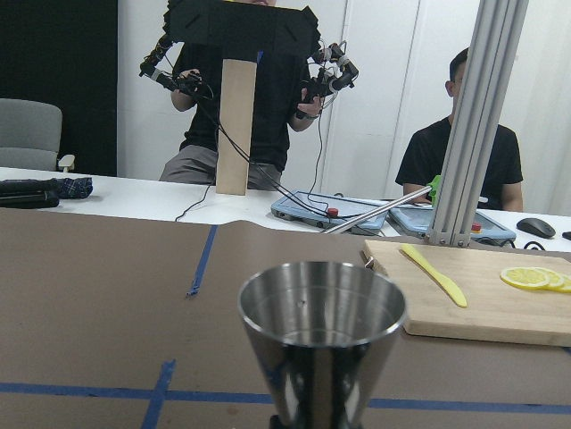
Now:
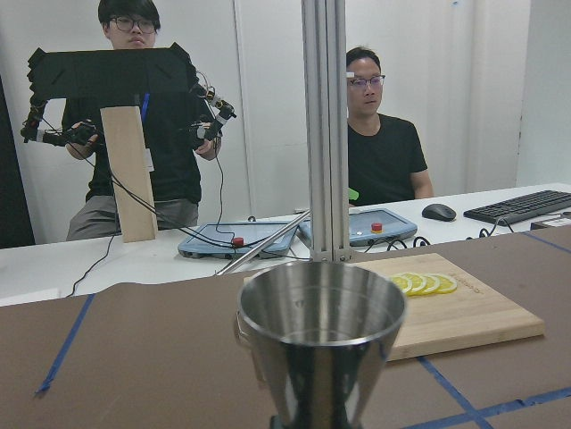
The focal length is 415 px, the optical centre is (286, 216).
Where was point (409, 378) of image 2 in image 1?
[557, 363]
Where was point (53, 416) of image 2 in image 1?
[208, 316]
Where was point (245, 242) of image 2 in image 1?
[339, 214]
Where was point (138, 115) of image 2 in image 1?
[255, 72]
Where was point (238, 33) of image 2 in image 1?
[347, 13]
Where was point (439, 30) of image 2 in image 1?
[556, 44]
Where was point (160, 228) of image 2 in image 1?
[248, 187]
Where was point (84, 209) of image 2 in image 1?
[179, 155]
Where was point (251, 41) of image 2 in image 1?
[357, 23]
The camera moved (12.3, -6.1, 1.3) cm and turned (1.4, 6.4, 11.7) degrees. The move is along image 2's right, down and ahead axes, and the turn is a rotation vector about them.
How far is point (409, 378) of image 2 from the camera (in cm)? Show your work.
In image 1: (557, 363)
Lens distortion: small
Corrected for the turn = (557, 363) rotated by (-1.4, -6.4, -11.7) degrees = (520, 314)
Shift in x = 520 − 409 = 111 px
Pixels from centre = 520 − 286 = 234 px
Depth = (focal length × move right − pixels from centre × move ahead) / shift = (415 × 12.3 − 234 × 1.3) / 111 = (5104.5 − 304.2) / 111 = 4800.3 / 111 = 43.2 cm
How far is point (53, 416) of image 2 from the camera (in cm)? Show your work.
In image 1: (208, 316)
Lens distortion: small
Corrected for the turn = (208, 316) rotated by (-1.4, -6.4, -11.7) degrees = (182, 348)
Shift in x = 182 − 53 = 129 px
Pixels from centre = 182 − 286 = -104 px
Depth = (focal length × move right − pixels from centre × move ahead) / shift = (415 × 12.3 − (-104) × 1.3) / 129 = (5104.5 − (-135.2)) / 129 = 5239.7 / 129 = 40.6 cm
